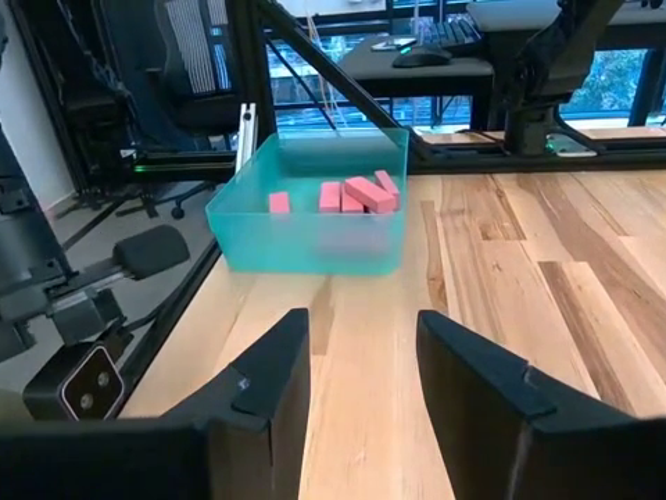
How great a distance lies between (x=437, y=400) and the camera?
0.09 metres

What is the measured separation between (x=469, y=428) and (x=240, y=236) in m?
0.36

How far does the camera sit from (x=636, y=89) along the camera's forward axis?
8.029 ft

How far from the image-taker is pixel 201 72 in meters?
2.53

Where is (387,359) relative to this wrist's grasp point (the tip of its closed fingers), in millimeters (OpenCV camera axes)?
(30, 61, 220)

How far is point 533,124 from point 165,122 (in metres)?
2.30

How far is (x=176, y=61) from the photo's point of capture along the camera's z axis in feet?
8.00

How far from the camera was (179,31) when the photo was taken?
2.41 meters

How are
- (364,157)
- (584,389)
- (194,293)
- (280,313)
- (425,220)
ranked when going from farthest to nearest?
(364,157)
(425,220)
(194,293)
(280,313)
(584,389)

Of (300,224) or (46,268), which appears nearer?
(46,268)

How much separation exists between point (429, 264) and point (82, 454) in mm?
411

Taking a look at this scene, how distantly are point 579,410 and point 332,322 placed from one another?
31.1 cm

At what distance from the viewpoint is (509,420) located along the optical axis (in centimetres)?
6.4

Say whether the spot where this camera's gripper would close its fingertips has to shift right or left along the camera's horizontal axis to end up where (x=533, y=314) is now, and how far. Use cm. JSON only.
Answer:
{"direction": "right", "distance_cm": 14.9}

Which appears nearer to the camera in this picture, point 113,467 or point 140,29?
point 113,467

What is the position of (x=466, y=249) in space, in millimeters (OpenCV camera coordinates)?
(134, -1, 450)

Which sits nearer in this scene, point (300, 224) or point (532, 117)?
point (300, 224)

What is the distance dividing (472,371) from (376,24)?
3293 millimetres

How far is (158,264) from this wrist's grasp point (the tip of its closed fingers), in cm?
21.0

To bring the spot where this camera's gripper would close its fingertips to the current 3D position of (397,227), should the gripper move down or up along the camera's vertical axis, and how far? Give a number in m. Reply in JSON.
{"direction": "up", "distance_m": 0.039}

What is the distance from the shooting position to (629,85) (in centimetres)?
254.3

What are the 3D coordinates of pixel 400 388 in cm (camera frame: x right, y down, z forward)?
(4.5, 9.3, 30.4)

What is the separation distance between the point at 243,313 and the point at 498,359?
1.081 ft

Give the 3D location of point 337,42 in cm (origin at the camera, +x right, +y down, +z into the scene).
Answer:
(3.3, -140.3, 303.6)

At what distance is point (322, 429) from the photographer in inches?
11.03

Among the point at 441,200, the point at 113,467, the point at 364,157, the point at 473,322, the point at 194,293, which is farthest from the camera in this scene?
the point at 364,157

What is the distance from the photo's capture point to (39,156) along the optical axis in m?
2.87
